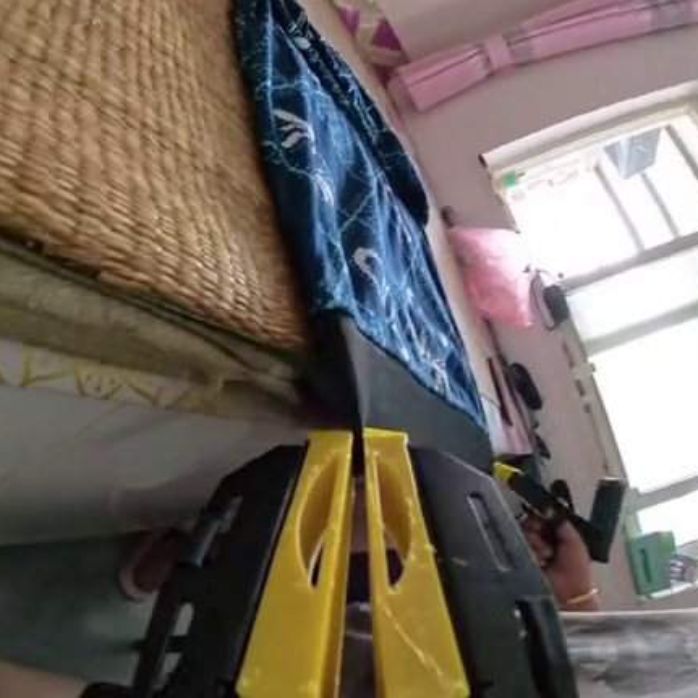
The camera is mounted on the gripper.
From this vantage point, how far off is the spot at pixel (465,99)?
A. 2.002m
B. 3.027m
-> A
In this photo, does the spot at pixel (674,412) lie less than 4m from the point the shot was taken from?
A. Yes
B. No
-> A
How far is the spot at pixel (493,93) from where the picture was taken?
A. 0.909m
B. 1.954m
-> B
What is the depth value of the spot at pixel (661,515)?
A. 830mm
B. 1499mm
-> B
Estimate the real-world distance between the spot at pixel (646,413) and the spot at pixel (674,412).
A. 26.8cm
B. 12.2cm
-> B
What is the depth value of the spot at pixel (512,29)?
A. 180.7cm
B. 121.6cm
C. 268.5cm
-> A
